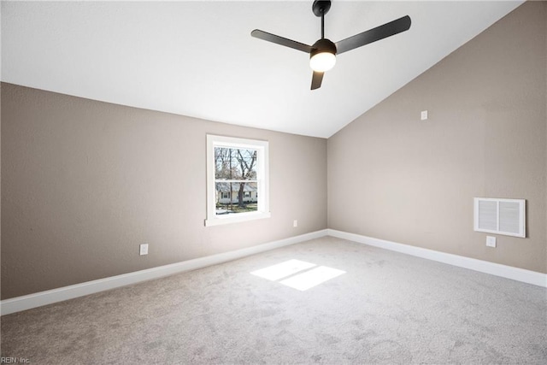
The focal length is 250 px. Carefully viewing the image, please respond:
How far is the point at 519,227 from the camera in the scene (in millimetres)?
2914

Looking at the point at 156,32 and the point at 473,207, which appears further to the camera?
the point at 473,207

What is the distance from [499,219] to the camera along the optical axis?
305cm

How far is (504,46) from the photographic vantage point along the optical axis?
2980 mm

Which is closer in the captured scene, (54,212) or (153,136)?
(54,212)

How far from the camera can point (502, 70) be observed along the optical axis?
302 centimetres

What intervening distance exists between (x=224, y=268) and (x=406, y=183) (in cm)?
310

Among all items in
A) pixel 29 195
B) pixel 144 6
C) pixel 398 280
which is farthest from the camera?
pixel 398 280

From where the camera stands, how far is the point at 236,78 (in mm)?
2859

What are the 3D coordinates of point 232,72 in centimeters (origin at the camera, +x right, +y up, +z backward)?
(-45, 123, -276)

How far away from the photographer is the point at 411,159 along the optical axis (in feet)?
12.8

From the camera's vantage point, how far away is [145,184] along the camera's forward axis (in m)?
2.99

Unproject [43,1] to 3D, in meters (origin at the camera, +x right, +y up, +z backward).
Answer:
(-1.58, 1.24, -1.69)

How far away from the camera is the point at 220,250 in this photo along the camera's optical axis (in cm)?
361

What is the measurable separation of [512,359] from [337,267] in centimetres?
187

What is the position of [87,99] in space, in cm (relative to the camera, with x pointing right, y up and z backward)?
(-197, 88, -261)

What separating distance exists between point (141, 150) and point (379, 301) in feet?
10.2

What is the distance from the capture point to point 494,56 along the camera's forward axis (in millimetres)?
3062

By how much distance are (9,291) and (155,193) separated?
1503 millimetres

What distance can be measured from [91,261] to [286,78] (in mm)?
3036

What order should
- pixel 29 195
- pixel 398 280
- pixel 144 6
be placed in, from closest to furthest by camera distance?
1. pixel 144 6
2. pixel 29 195
3. pixel 398 280

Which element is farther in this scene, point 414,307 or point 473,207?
point 473,207

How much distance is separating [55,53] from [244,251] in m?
3.11
